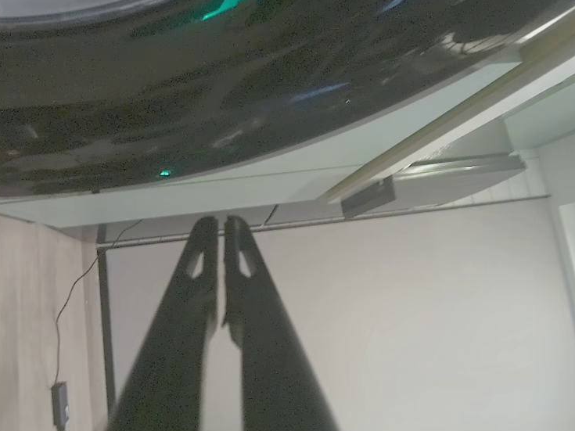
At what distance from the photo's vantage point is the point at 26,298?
1121 mm

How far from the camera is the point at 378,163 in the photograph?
2.376 ft

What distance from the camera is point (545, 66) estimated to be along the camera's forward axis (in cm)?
39.5

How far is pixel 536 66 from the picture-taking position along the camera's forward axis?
1.318 ft

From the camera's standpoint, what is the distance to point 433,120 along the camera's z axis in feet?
1.759

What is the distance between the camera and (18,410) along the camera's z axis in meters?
1.038
